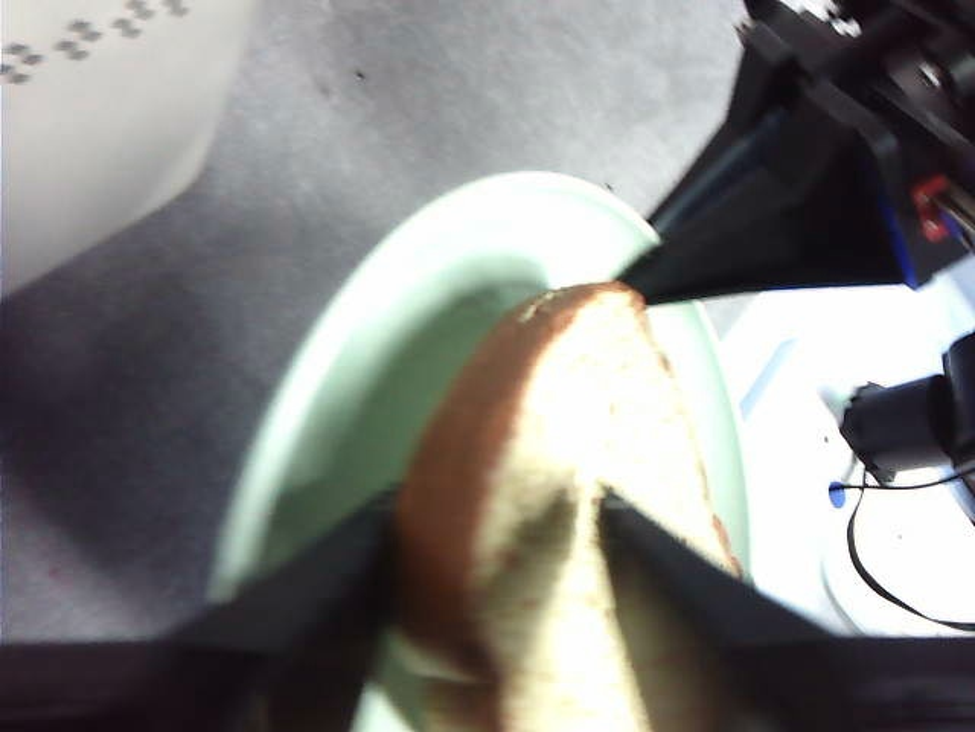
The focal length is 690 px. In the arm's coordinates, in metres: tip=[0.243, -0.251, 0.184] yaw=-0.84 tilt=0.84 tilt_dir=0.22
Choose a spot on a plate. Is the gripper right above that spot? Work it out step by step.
Plate: pixel (381, 336)
Where the gripper would land: (498, 506)
Offset right in the picture ~ -0.021 m
Offset up in the picture ~ 0.035 m
Picture right, in the arm's axes = (cos(yaw), sin(yaw)) = (cos(-0.84), sin(-0.84)) = (0.667, -0.745)
Picture up, in the arm's axes = (-sin(yaw), cos(yaw)) = (0.745, 0.667)
Move = offset right * picture right + offset up * picture up = -0.021 * (0.667, -0.745) + 0.035 * (0.745, 0.667) = (0.012, 0.039) m
New position = tip + move = (0.243, -0.251) + (0.012, 0.039) = (0.255, -0.212) m
Distance to move = sqrt(0.012**2 + 0.039**2) = 0.041 m
Lined up (within 0.02 m)? 0.041 >= 0.02, so no
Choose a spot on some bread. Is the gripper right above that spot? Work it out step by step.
Bread: pixel (564, 427)
Where the gripper would land: (498, 506)
Offset right in the picture ~ 0.003 m
Offset up in the picture ~ 0.011 m
Picture right, in the arm's axes = (cos(yaw), sin(yaw)) = (cos(-0.84), sin(-0.84)) = (0.667, -0.745)
Picture up, in the arm's axes = (-sin(yaw), cos(yaw)) = (0.745, 0.667)
Move = offset right * picture right + offset up * picture up = 0.003 * (0.667, -0.745) + 0.011 * (0.745, 0.667) = (0.010, 0.005) m
New position = tip + move = (0.243, -0.251) + (0.010, 0.005) = (0.253, -0.246) m
Distance to move = sqrt(0.010**2 + 0.005**2) = 0.011 m
Lined up (within 0.02 m)? 0.011 < 0.02, so yes
